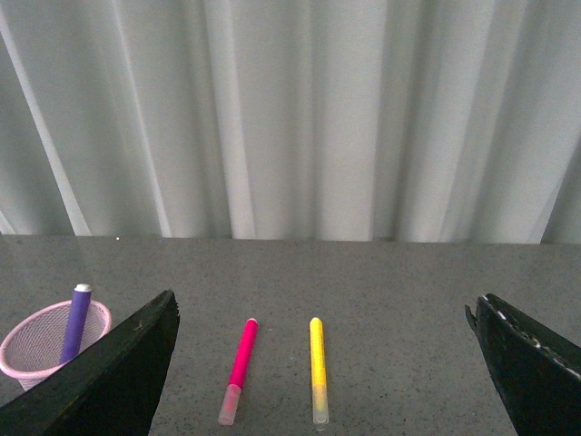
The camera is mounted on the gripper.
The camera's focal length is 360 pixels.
Ranked by vertical place in the image, with rank 1 nearest the top edge, which of the pink pen at (227, 415) or the purple pen at (82, 295) has the higher-numbered rank?
(A) the purple pen (B) the pink pen

B

After rotating the image 180 degrees, does the pink pen at (227, 415) appear to the left of the purple pen at (82, 295)?
(A) no (B) yes

B

If the arm reached for the image centre instead of the purple pen at (82, 295), which way would it need to shift to reach the purple pen at (82, 295), right or left?
(A) left (B) right

A

After applying np.flipud to the image, which would appear lower, the pink pen at (227, 415) or the purple pen at (82, 295)?
(A) the pink pen (B) the purple pen

B

